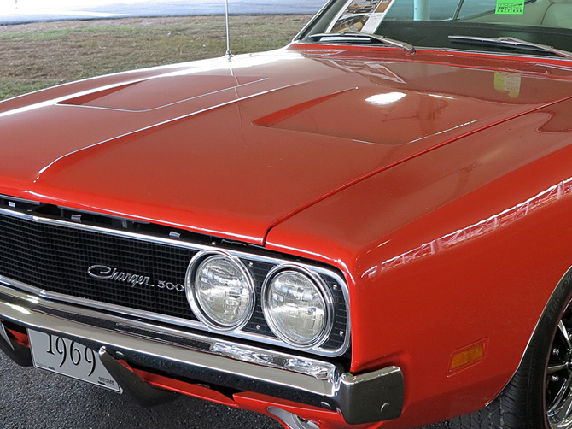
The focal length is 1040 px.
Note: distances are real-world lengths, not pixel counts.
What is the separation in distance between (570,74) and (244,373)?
5.06ft

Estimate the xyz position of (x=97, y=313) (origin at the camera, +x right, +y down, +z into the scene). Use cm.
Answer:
(-42, 22, 240)

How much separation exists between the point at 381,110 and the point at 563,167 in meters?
0.59

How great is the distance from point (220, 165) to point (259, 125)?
0.33 meters

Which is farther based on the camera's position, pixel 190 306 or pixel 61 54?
pixel 61 54

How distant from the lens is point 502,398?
2363 millimetres

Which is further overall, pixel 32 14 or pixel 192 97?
pixel 32 14

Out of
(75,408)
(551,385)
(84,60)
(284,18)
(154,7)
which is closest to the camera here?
(551,385)

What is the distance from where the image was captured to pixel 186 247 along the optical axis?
2.21 meters

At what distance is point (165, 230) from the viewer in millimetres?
2232

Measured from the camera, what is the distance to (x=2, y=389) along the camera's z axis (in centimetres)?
342

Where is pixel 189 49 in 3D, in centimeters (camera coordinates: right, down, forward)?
(-109, -186, 1182)

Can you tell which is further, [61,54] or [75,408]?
[61,54]

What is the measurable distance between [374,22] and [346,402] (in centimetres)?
203

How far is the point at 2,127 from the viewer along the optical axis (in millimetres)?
2907

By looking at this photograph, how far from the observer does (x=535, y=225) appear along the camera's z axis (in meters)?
2.23

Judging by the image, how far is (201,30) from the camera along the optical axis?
1439 centimetres

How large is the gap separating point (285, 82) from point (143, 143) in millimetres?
726

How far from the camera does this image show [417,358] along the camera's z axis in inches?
81.2

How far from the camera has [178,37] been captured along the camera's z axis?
527 inches

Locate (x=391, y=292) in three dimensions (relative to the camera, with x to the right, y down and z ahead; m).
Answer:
(0.20, 0.15, 1.98)

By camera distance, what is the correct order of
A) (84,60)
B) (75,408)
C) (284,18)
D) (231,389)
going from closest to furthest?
(231,389) → (75,408) → (84,60) → (284,18)

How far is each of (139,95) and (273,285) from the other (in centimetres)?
123
